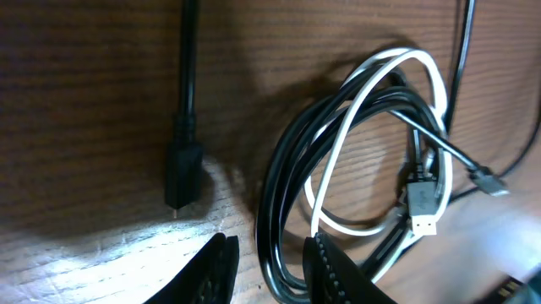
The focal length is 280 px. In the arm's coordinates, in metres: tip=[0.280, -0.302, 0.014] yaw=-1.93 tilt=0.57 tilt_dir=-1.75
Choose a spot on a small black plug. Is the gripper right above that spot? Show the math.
Small black plug: pixel (184, 149)
Going straight down, the gripper lands at: (250, 228)
Error right in the picture ≈ -0.022 m
Error up in the picture ≈ 0.035 m
Picture right, in the arm's axes = (cos(yaw), sin(yaw)) = (cos(-1.93), sin(-1.93)) = (-0.352, -0.936)
Picture up, in the arm's axes = (-sin(yaw), cos(yaw)) = (0.936, -0.352)
Move = error right × picture right + error up × picture up = -0.022 × (-0.352, -0.936) + 0.035 × (0.936, -0.352) = (0.041, 0.008) m
Target = tip + move = (0.280, -0.302) + (0.041, 0.008) = (0.321, -0.294) m
Length of the move = √(0.041² + 0.008²) = 0.042 m
Lined up (within 0.02 m)? 0.042 ≥ 0.02, so no
